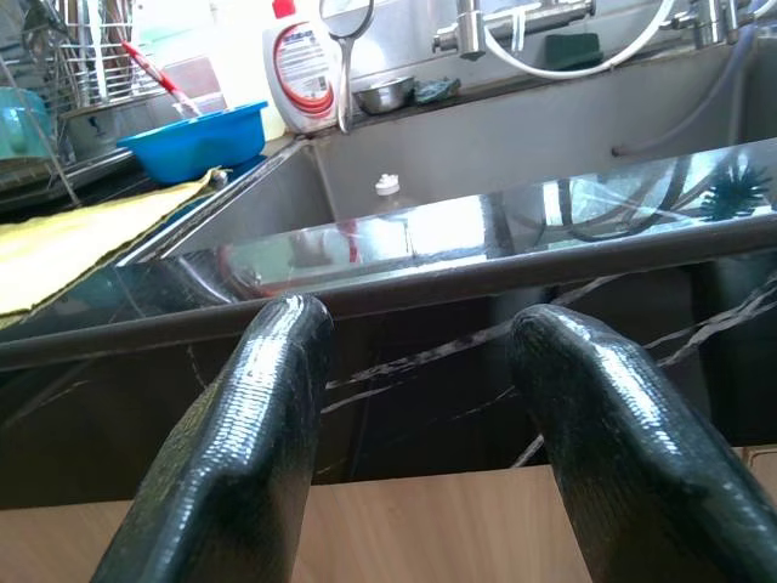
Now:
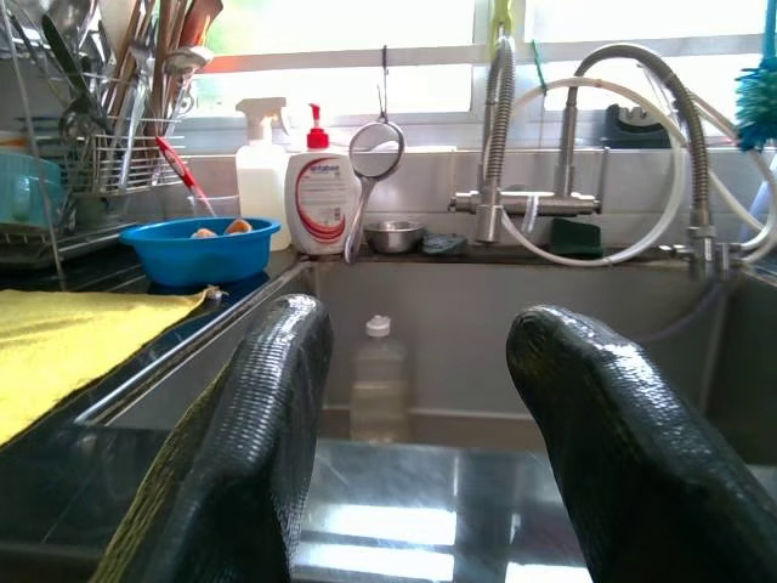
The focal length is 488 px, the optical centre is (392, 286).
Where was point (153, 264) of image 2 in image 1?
[154, 162]
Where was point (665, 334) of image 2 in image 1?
[681, 128]
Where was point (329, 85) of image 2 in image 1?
out of view
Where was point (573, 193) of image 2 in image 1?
[561, 0]
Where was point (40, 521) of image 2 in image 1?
[104, 320]
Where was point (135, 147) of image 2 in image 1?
[105, 56]
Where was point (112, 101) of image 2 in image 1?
[66, 7]
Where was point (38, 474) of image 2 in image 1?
[93, 300]
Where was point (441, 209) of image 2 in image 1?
[427, 56]
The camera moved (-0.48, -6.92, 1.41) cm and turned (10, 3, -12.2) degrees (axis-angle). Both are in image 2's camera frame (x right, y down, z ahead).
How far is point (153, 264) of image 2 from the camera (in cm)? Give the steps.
In image 1: (154, 162)
Lens distortion: small
Corrected for the turn = (154, 162) rotated by (-10, -3, 12.2) degrees = (154, 198)
Disparity in y = 198 - 264 = -66 px
Pixels from centre = 198 - 286 = -88 px
Depth = (focal length * move down - pixels from centre * move ahead) / disparity = (488 * (-6.92) - (-88) * 1.41) / (-66) = (-3376.96 - (-124.08)) / (-66) = -3252.88 / (-66) = 49.3 cm
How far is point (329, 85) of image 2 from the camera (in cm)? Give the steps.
In image 1: out of view, so can't triangulate
Depth: about 69.6 cm
